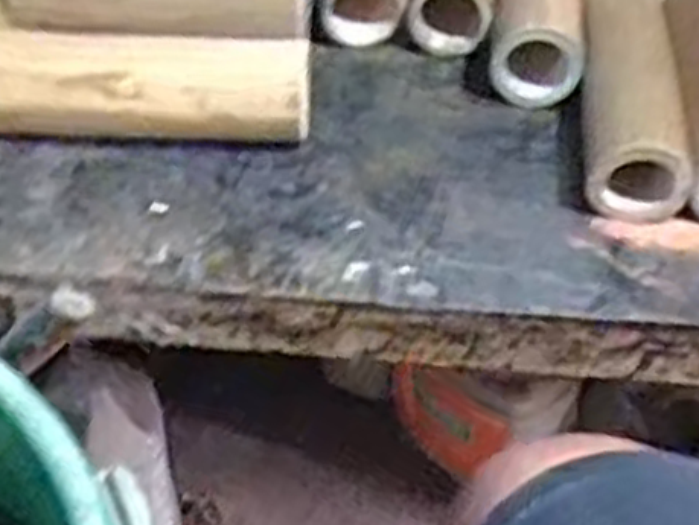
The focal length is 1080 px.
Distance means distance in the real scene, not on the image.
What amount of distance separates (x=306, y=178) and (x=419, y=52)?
137mm

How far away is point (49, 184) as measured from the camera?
0.585 m

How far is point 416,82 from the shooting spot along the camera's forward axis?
2.150ft

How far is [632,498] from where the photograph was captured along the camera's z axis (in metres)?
0.442

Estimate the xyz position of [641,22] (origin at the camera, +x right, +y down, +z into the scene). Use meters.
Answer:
(0.173, -0.142, 0.644)

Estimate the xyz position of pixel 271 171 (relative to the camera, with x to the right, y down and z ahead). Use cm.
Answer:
(-4.3, -5.1, 59.6)

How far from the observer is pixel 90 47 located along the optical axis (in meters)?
0.586

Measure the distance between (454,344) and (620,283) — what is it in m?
0.087

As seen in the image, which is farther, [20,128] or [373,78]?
[373,78]

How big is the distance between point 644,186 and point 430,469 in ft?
1.931

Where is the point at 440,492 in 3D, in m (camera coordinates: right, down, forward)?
(0.091, 0.230, 1.096)

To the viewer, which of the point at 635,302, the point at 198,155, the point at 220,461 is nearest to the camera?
the point at 635,302

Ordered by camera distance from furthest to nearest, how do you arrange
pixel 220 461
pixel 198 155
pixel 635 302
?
pixel 220 461, pixel 198 155, pixel 635 302

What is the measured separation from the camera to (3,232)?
56.1cm

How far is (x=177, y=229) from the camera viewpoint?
0.560 m

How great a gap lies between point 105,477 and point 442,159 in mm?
252

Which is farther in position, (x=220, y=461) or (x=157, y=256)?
(x=220, y=461)

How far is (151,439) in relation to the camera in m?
0.871

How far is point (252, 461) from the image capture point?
108.6cm

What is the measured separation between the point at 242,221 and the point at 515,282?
0.144m

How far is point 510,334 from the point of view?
54.0cm

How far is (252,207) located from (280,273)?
0.051 m

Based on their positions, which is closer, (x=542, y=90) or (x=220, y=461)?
(x=542, y=90)
